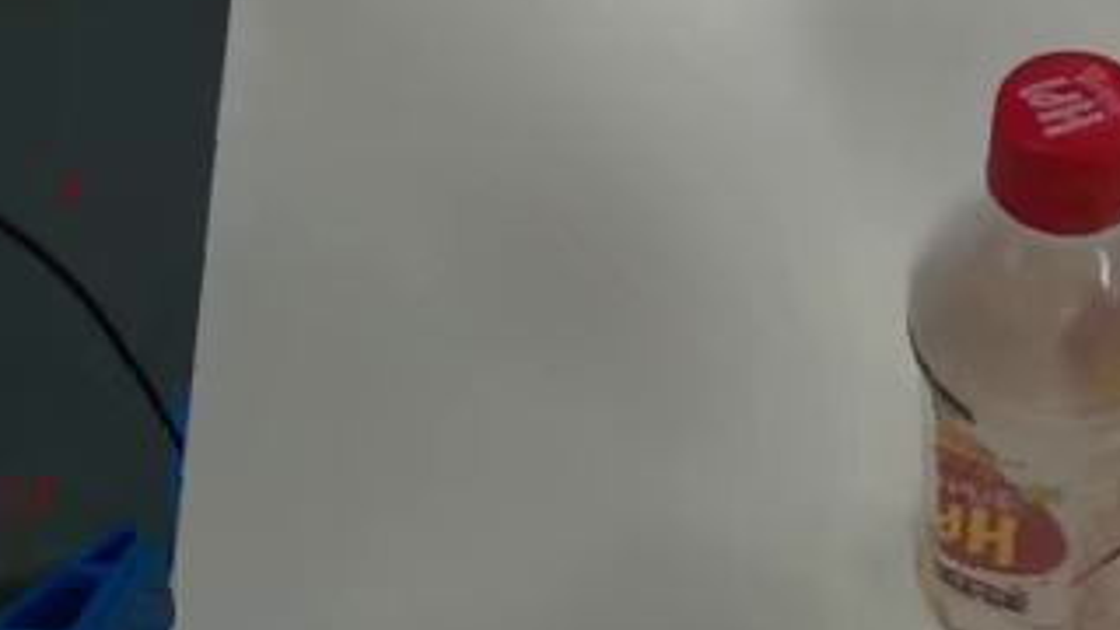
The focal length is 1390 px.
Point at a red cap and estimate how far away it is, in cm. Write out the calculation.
Location: (1062, 145)
Edge pixels: (1069, 54), (1069, 232)
Apparent span = 232 - 54 = 178 px
Physical span ≈ 3.5 cm
Distance from the camera = focal length * physical span / apparent span = 1390 * 3.5 / 178 = 27.3 cm
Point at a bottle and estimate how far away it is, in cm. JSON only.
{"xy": [1062, 344], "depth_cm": 28.6}
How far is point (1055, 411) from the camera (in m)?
0.294
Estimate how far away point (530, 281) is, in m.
0.523
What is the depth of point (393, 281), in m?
0.528
